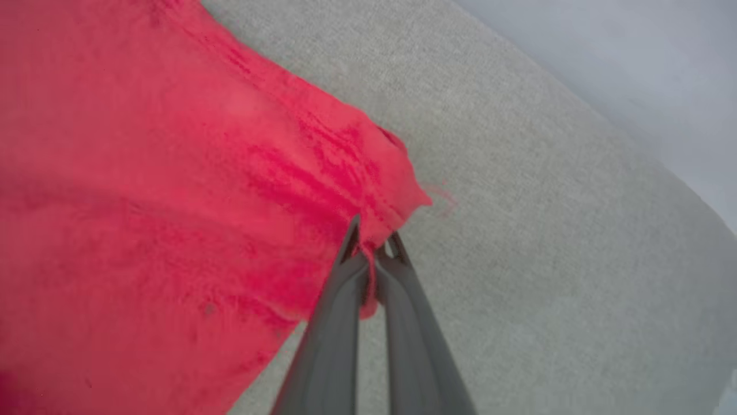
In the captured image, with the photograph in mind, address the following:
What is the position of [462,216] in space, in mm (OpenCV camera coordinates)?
(63, 5, 189)

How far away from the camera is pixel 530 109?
8.07 inches

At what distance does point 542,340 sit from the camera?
19.9cm

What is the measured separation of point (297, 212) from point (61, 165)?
0.455 feet

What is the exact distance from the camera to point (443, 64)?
0.19m

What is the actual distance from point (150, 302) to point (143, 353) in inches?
1.27

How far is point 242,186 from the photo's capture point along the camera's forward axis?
0.569 ft

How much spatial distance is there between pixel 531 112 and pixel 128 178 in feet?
0.89

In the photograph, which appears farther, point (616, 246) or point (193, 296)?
point (616, 246)

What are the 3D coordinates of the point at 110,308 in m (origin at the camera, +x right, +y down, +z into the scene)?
(-0.155, 0.061, 0.162)

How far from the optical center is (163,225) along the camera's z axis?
0.542 ft

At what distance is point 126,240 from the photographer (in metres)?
0.16

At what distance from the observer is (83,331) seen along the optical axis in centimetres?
15.9

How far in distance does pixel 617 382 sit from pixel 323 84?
0.32 m

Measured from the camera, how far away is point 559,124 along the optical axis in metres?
0.21

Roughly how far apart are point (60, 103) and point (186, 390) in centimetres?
19.0

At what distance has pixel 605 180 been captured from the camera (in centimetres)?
21.5

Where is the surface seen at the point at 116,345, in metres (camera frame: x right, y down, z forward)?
(-0.152, 0.084, 0.163)

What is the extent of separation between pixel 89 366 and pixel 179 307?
6.4 cm

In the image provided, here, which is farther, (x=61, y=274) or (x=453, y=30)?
(x=453, y=30)
